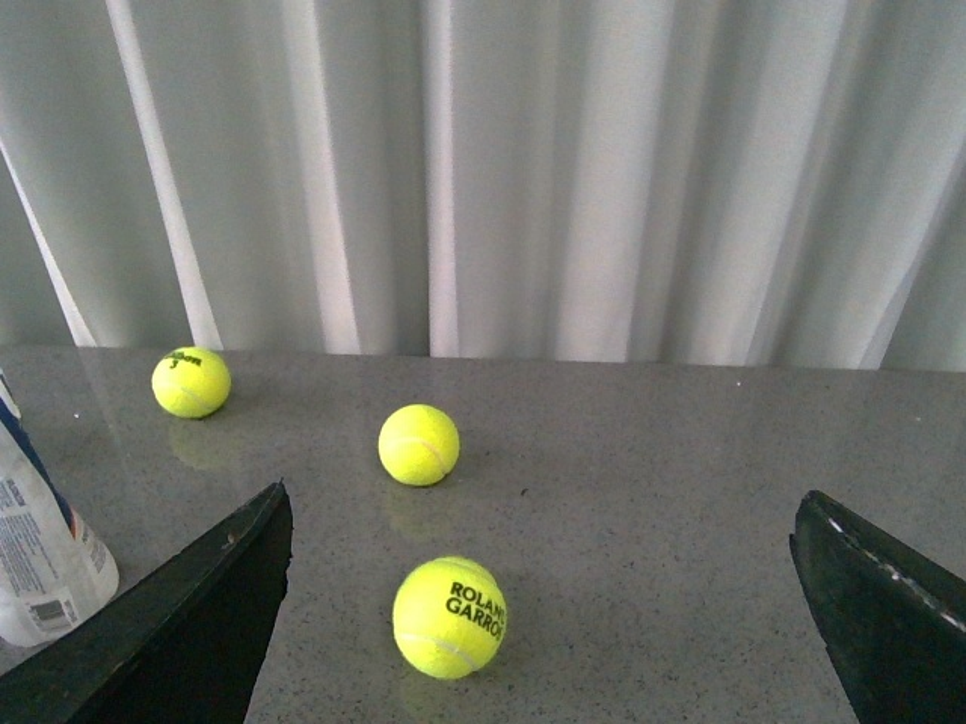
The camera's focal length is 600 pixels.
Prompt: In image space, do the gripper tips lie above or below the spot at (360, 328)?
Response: below

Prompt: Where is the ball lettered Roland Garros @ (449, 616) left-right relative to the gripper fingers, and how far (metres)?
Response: 0.027m left

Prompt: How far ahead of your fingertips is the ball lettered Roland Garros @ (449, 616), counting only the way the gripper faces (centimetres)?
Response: about 14.1cm

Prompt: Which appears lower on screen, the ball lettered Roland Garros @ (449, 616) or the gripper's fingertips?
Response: the ball lettered Roland Garros @ (449, 616)

